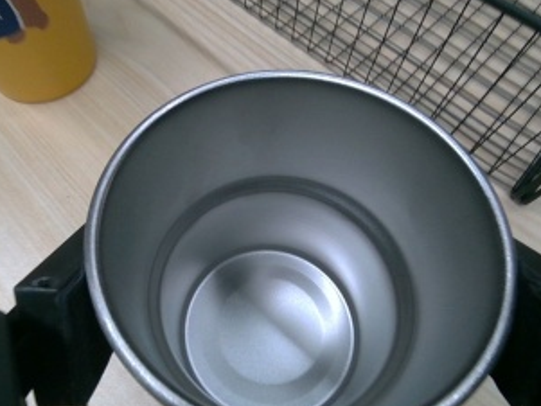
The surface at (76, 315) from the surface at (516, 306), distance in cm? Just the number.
7.9
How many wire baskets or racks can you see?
There is one, partly in view at the top right.
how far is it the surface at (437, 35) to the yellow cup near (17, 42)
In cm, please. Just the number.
23.0
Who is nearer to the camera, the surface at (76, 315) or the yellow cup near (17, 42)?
surface at (76, 315)
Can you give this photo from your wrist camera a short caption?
Looking down into an empty cup
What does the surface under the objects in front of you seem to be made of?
It seems to be made of light wood or a wood-look material.
